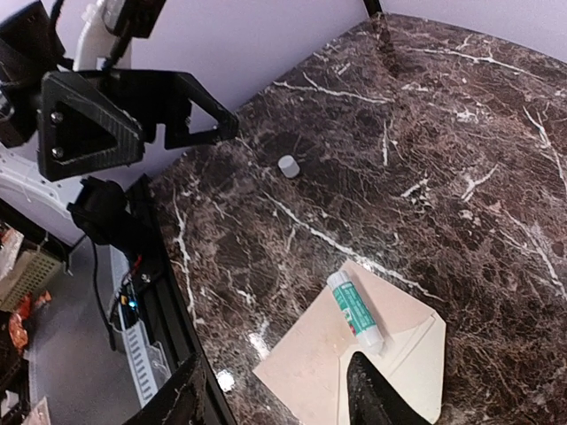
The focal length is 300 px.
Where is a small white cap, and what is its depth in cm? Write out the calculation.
Position in the image: (288, 166)
Edges: (282, 156), (295, 176)
Size in the image = √((295 - 282)² + (176 - 156)²) = 24 px
Physical size ≈ 3.4 cm
Depth = focal length · physical size / size in the image = 300 · 3.4 / 24 = 42.5 cm
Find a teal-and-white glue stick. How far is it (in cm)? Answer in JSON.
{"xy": [365, 329], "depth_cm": 25.5}
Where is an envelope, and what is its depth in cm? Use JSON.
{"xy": [304, 369], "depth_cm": 27.3}
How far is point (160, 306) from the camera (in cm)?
40.5
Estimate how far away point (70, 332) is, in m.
0.472
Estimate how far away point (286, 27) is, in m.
0.603
